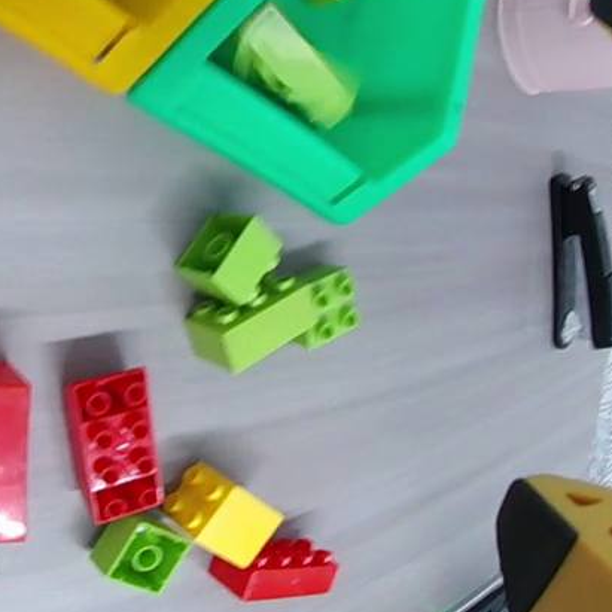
Question: Turn this picture upside down. Is the green brick @ (233, 337) then on the right or left of the small light green lego @ (137, 550)?
Answer: left

Question: Sweeping your gaze down the frame from its upper edge, which would you notice first, the yellow lego @ (228, 521) or the green brick @ (233, 337)?
Answer: the green brick

Question: If a banner gradually covered the image from the bottom up, which of the small light green lego @ (137, 550) or the green brick @ (233, 337) would be hidden first?
Answer: the small light green lego

Question: To make space for a caption beside the green brick @ (233, 337), away from the small light green lego @ (137, 550), should the image be padded on the right or left edge?
Answer: right

